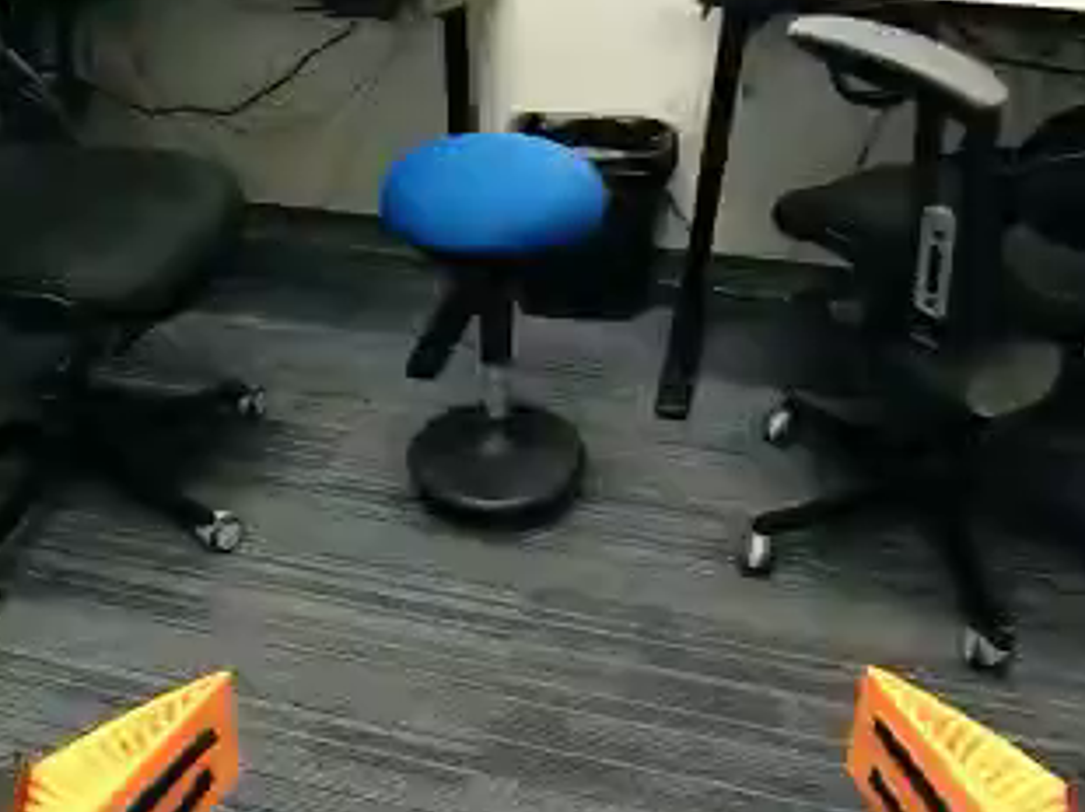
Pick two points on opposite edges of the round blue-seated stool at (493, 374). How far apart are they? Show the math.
True span ≈ 59.1 cm
Opposite edges: (493, 134), (493, 519)
Apparent span = 519 − 134 = 385 px
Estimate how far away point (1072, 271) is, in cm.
97.3
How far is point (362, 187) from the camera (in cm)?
221.9
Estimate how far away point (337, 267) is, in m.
2.204
